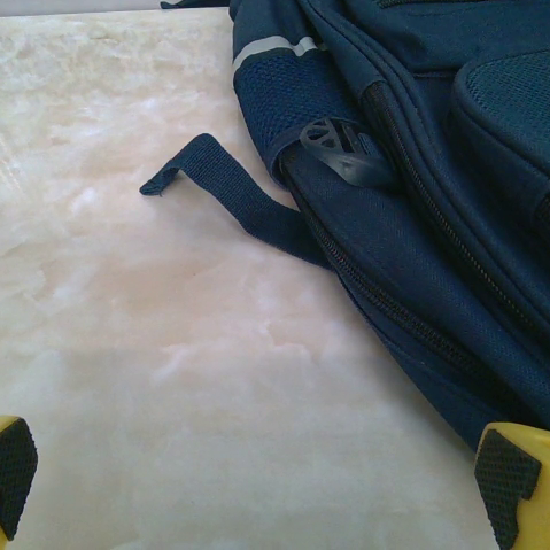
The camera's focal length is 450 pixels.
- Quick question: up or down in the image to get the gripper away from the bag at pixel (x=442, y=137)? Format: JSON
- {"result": "down"}
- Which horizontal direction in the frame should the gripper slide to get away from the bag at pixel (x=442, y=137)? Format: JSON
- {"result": "left"}
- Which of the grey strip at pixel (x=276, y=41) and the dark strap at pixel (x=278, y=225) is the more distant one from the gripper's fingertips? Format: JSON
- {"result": "grey strip"}
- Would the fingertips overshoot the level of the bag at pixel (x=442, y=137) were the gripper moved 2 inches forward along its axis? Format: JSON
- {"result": false}
